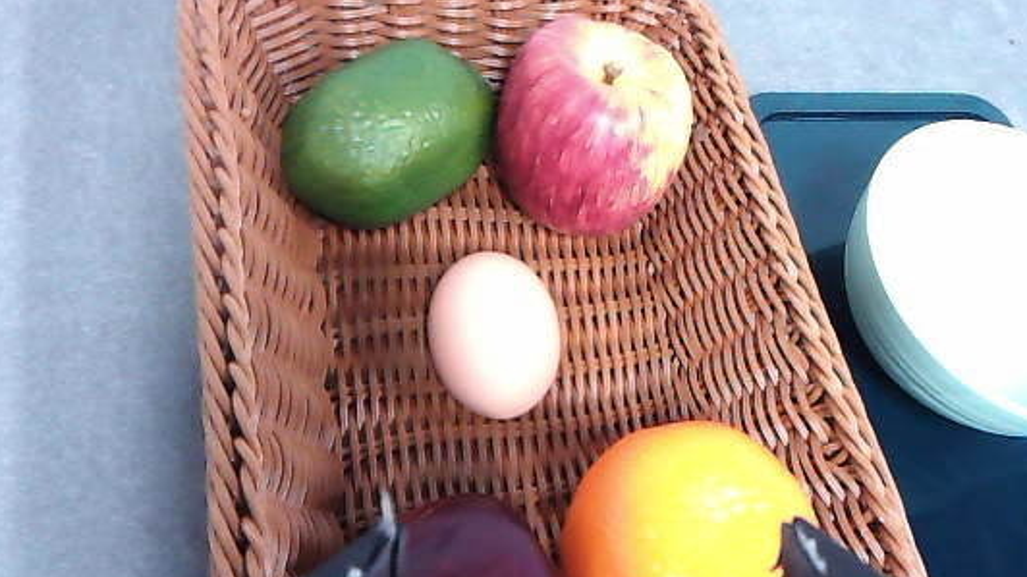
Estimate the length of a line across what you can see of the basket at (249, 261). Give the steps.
True size ~ 19.8 cm
Opposite edges: (198, 287), (805, 263)
Size in the image = sqrt((805 - 198)**2 + (287 - 263)**2) = 607 px
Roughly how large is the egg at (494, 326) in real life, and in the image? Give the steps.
True size ~ 5.7 cm
Opposite edges: (494, 253), (494, 419)
Size in the image = 419 - 253 = 166 px
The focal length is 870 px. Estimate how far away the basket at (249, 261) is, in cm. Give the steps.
Depth = focal length * true size / size in the image = 870 * 19.8 / 607 = 28.4 cm
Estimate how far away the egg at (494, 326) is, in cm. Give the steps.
Depth = focal length * true size / size in the image = 870 * 5.7 / 166 = 29.9 cm
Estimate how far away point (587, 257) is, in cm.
35.2
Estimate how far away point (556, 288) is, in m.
0.34
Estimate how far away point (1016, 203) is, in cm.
40.2
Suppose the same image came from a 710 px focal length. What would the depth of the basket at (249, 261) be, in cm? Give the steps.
Depth = focal length * true size / size in the image = 710 * 19.8 / 607 = 23.2 cm
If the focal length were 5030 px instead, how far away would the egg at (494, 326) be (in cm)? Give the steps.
Depth = focal length * true size / size in the image = 5030 * 5.7 / 166 = 172.7 cm
